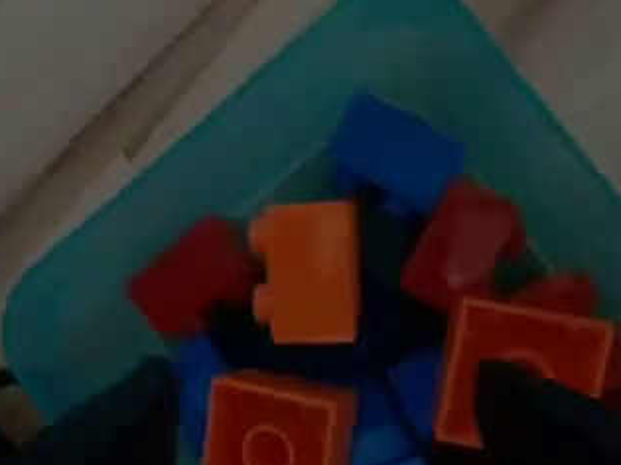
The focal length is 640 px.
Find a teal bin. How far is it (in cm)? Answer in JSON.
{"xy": [399, 46], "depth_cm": 15.0}
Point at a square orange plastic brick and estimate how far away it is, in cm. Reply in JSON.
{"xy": [280, 416], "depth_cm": 15.5}
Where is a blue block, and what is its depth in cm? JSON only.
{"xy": [389, 148], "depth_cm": 16.3}
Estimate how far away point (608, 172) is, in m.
0.185
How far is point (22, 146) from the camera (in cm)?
21.6
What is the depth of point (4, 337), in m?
0.146
